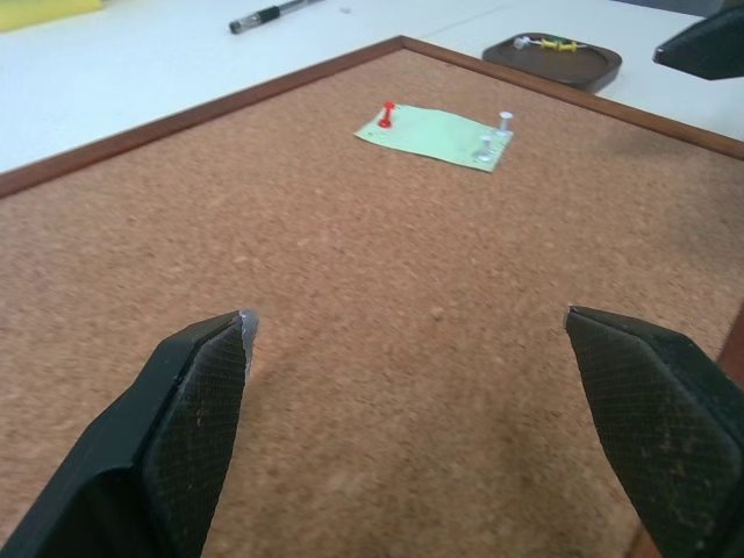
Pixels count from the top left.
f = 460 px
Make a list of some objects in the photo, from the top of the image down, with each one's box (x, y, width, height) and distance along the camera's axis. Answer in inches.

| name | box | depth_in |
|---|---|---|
| brown tray | [482, 33, 140, 60] | 13.2 |
| cork board | [0, 50, 744, 508] | 5.3 |
| green paper note | [356, 105, 157, 67] | 9.7 |
| white push pin | [496, 112, 18, 24] | 9.6 |
| white push pin | [474, 134, 20, 28] | 9.2 |

